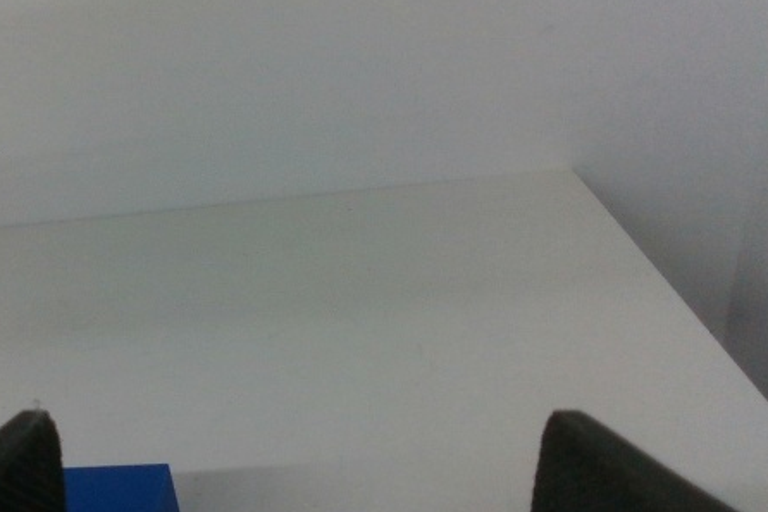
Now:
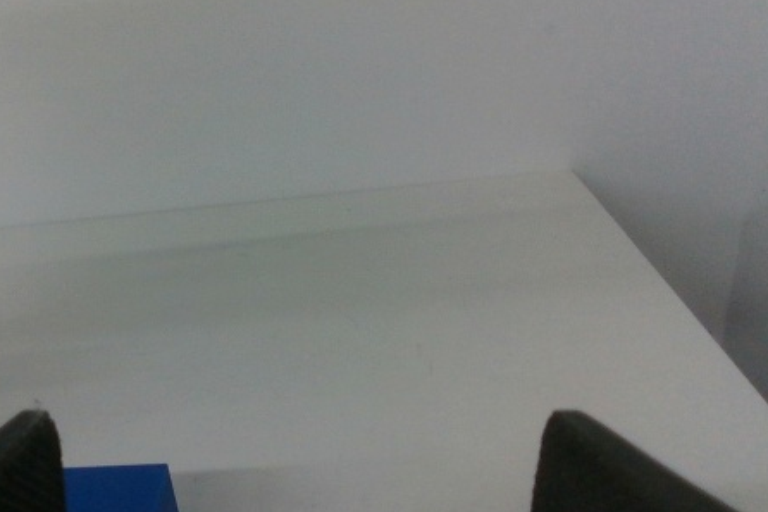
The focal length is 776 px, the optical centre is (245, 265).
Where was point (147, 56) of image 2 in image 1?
[146, 55]
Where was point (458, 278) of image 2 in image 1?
[459, 277]
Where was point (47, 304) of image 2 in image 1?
[47, 304]
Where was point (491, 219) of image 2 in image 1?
[492, 219]
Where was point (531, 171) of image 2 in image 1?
[531, 170]
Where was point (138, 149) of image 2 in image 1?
[138, 148]
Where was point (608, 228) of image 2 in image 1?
[609, 227]
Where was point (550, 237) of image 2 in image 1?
[550, 236]
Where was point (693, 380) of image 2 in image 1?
[694, 379]
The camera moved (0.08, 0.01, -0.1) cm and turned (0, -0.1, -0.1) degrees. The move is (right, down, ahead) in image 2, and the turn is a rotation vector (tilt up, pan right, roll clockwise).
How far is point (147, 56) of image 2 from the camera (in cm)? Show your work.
In image 1: (146, 55)
Lens distortion: small
With the camera's turn undone = (146, 55) rotated by (0, 0.1, 0.1) degrees = (148, 55)
Shift in x = 148 - 147 = 1 px, too small to triangulate
Depth by eye ≈ 59.7 cm
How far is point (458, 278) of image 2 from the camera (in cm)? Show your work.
In image 1: (459, 277)
Lens distortion: small
With the camera's turn undone = (459, 277) rotated by (0, 0.1, 0.1) degrees = (460, 277)
Shift in x = 460 - 458 = 2 px, too small to triangulate
Depth by eye ≈ 50.4 cm
